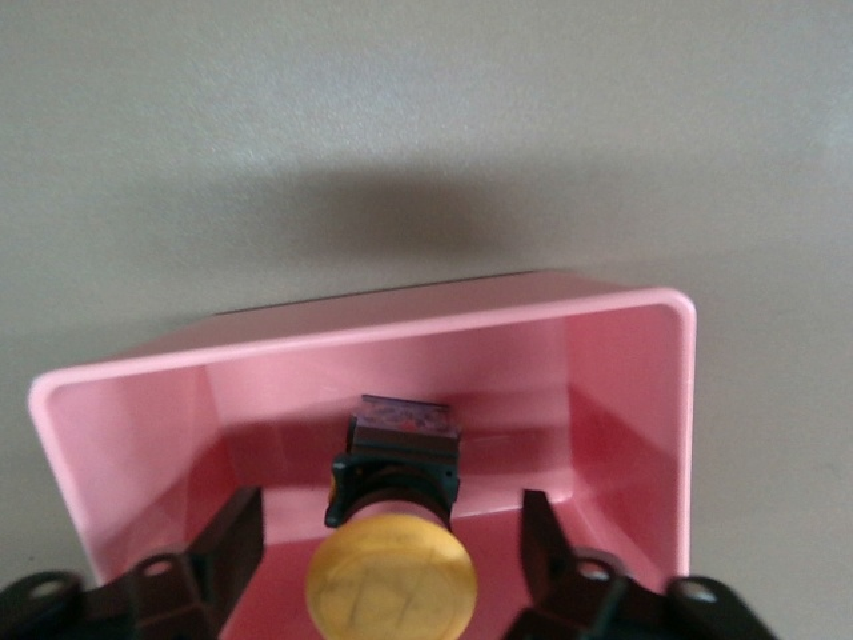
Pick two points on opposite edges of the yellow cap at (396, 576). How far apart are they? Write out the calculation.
True size ≈ 3.7 cm
Edges: (308, 576), (475, 576)
Apparent size = 475 - 308 = 167 px
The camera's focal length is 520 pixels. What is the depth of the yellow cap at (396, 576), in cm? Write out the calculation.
Distance from the camera = focal length · true size / apparent size = 520 · 3.7 / 167 = 11.5 cm
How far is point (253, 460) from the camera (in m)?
0.189
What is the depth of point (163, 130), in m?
0.160
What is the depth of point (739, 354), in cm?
19.5
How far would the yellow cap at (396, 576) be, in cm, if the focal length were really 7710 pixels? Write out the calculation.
Distance from the camera = focal length · true size / apparent size = 7710 · 3.7 / 167 = 170.8 cm
